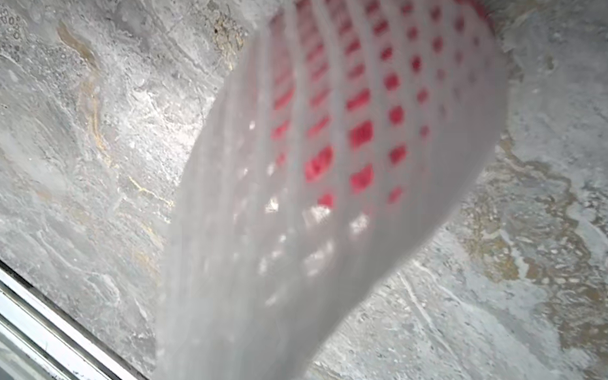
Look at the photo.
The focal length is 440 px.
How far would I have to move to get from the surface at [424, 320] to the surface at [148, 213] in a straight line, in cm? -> 14.6 centimetres.
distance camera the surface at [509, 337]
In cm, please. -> 22.2 centimetres.
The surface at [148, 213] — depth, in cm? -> 23.2 centimetres.
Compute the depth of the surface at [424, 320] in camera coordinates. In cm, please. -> 22.6 centimetres.
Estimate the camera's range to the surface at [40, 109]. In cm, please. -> 21.9 centimetres.
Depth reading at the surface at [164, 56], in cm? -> 19.8 centimetres.
